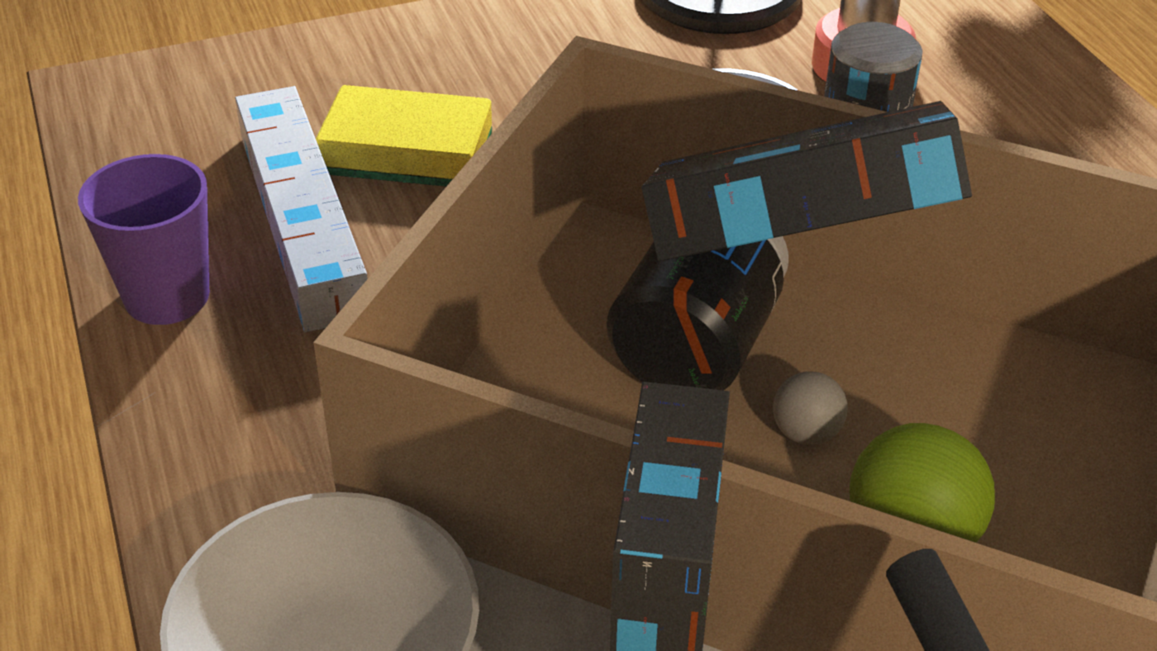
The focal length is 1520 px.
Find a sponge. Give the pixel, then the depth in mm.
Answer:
[402,135], 1001 mm

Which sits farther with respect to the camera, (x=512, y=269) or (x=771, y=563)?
(x=512, y=269)

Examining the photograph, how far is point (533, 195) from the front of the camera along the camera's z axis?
2.960 feet

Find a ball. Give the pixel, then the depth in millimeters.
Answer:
[810, 408], 804 millimeters

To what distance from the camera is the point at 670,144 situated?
0.93m

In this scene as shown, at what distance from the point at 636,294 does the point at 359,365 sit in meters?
0.17

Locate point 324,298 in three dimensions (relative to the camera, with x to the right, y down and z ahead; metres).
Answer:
(-0.148, -0.016, 0.886)

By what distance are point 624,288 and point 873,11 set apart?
351 mm

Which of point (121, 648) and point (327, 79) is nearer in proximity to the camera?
point (327, 79)

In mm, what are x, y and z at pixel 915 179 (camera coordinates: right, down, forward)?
(161, -70, 729)

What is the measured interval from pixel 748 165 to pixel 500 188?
0.17 metres

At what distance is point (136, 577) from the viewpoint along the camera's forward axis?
0.76 m

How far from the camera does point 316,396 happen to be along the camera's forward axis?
859 mm

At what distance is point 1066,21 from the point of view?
237.5 cm

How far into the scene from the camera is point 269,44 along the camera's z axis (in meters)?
1.13

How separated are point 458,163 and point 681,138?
0.16 meters

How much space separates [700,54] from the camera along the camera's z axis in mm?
1127

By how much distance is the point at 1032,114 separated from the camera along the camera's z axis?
107.3 centimetres
